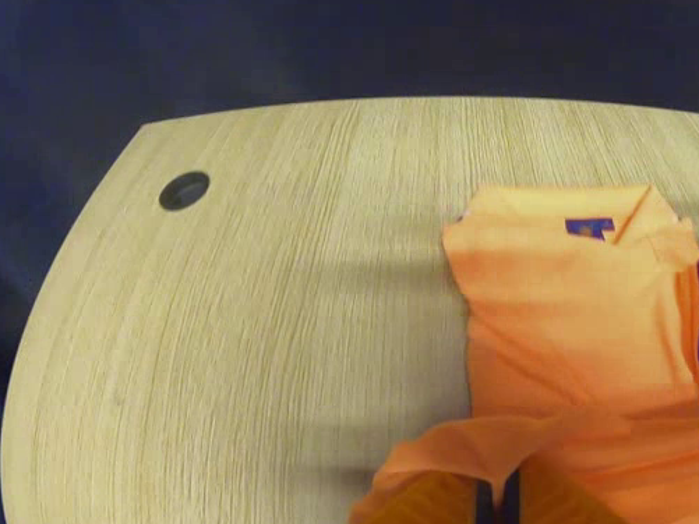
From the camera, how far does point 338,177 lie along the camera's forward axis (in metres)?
0.360

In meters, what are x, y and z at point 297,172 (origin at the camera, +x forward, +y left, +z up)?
(0.377, 0.047, 0.086)

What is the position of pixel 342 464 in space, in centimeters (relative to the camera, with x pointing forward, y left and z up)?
(21.6, 1.1, -12.0)

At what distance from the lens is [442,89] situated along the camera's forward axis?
392mm

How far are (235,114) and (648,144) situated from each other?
0.432m

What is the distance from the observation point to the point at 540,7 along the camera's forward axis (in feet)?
0.930

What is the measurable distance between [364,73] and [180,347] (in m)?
0.313

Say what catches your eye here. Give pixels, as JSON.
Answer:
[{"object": "orange short-sleeved fabric shirt", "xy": [609, 344]}]

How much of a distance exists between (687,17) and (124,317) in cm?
53.0

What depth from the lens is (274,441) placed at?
0.233 m

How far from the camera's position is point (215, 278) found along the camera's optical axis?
31.9 cm

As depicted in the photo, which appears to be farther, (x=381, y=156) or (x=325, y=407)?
(x=381, y=156)

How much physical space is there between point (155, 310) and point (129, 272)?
6.1cm

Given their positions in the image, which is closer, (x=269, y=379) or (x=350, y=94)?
(x=269, y=379)

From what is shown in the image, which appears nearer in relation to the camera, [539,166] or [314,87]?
[539,166]

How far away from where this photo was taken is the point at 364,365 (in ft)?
0.819

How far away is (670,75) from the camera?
29.8 centimetres

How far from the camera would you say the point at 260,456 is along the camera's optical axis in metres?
0.229
